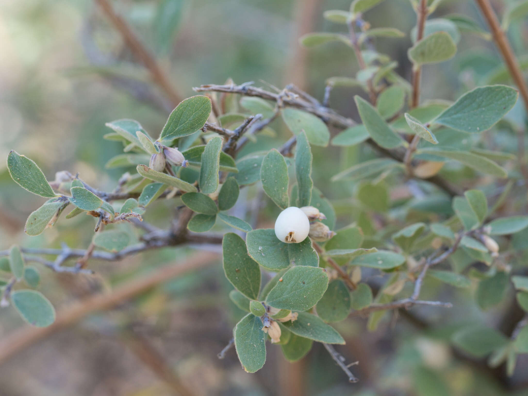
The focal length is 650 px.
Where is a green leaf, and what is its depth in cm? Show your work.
Position in the image: (469, 161)
Opposite edges: (417, 150), (507, 174)
Apparent span = sqrt((507 - 417)**2 + (174 - 150)**2) = 93 px
Real span ~ 2.4 cm
Depth = focal length * real span / apparent span = 650 * 2.4 / 93 = 16.8 cm
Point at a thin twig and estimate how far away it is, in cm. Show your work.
Position in the image: (341, 362)
Opposite edges: (323, 343), (356, 381)
Apparent span = sqrt((356 - 323)**2 + (381 - 343)**2) = 50 px
Real span ~ 1.2 cm
Depth = focal length * real span / apparent span = 650 * 1.2 / 50 = 15.6 cm
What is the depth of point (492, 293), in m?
0.189
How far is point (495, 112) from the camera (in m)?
0.153
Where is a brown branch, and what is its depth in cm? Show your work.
Position in the image: (335, 267)
Opposite edges: (312, 242), (355, 289)
Apparent span = sqrt((355 - 312)**2 + (289 - 242)**2) = 64 px
Real span ~ 1.5 cm
Depth = focal length * real span / apparent span = 650 * 1.5 / 64 = 15.2 cm
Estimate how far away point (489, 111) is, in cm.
15.4
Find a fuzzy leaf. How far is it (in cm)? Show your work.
Position in the image: (479, 108)
Opposite edges: (437, 123), (518, 93)
Apparent span = sqrt((518 - 437)**2 + (123 - 93)**2) = 86 px
Real span ~ 2.1 cm
Depth = focal length * real span / apparent span = 650 * 2.1 / 86 = 15.9 cm
